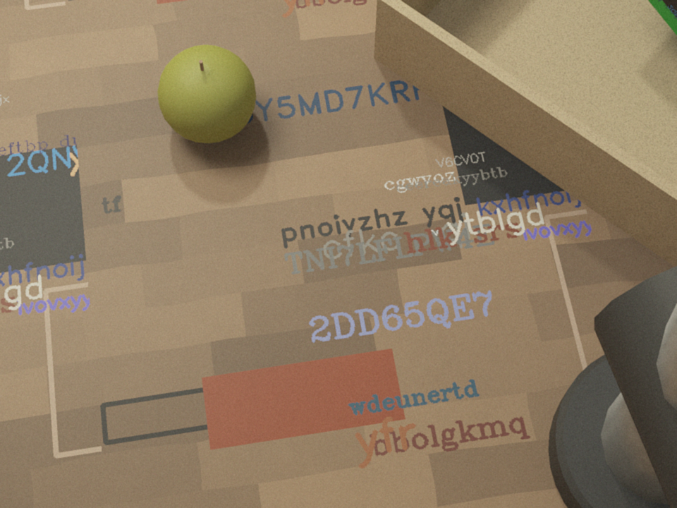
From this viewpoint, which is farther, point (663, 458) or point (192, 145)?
point (192, 145)

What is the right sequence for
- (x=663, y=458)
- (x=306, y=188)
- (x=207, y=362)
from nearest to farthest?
(x=663, y=458)
(x=207, y=362)
(x=306, y=188)

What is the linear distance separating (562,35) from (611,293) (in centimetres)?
20.7

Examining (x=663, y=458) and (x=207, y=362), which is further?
(x=207, y=362)

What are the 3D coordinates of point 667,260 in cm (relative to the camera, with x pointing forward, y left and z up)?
(79.9, -22.6, -0.5)

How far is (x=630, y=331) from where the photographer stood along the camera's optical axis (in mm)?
590

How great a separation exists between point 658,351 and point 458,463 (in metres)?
0.204

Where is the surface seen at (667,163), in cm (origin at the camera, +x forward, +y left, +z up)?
(82.7, -23.4, 6.4)

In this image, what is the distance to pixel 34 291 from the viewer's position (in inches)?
31.11

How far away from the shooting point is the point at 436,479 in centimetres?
73.9

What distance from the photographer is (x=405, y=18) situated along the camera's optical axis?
2.602ft

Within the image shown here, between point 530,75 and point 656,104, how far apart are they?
0.307 feet

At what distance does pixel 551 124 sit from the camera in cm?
76.8

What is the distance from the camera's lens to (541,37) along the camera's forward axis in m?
0.869

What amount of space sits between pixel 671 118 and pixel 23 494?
517mm

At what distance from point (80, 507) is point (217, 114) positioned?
0.272m

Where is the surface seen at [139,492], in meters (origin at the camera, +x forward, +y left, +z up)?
(0.735, 0.126, -0.151)

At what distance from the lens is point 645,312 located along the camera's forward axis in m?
0.583

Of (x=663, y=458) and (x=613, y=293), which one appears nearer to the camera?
(x=663, y=458)

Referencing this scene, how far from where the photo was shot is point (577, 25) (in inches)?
34.40

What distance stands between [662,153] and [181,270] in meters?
0.350

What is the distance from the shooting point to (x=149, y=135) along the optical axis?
83.9 cm

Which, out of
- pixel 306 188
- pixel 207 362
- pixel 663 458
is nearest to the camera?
pixel 663 458
